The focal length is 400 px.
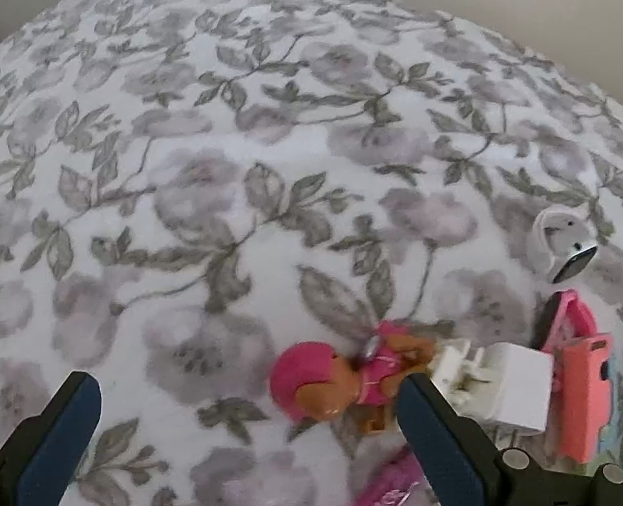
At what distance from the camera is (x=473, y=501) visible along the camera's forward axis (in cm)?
6.9

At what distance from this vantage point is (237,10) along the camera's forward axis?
15.39 inches

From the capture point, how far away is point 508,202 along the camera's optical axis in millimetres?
262

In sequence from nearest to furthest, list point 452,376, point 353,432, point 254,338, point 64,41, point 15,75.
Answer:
point 452,376, point 353,432, point 254,338, point 15,75, point 64,41

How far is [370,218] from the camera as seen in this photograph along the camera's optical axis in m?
0.247

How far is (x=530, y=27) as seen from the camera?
0.387m

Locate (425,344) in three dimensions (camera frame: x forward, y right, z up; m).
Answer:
(0.190, 0.058, -0.044)

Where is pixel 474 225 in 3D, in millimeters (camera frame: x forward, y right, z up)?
(251, 110, 19)

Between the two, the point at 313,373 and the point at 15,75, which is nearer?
the point at 313,373

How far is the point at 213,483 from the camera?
16.7 cm

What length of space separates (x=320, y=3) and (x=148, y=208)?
0.331 m

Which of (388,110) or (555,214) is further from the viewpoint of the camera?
(388,110)

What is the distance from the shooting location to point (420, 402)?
9.9cm

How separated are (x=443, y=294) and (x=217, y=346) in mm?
132

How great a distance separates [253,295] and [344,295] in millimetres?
51

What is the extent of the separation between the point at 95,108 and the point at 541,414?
40.0 centimetres

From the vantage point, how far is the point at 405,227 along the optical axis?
0.807ft

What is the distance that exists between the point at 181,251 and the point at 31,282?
10.7 centimetres

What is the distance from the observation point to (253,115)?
0.294 meters

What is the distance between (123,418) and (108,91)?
29.1 centimetres

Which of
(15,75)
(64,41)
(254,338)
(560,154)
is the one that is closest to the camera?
(254,338)

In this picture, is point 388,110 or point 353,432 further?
point 388,110

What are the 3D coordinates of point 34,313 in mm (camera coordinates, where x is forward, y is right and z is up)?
(204, -173, -37)
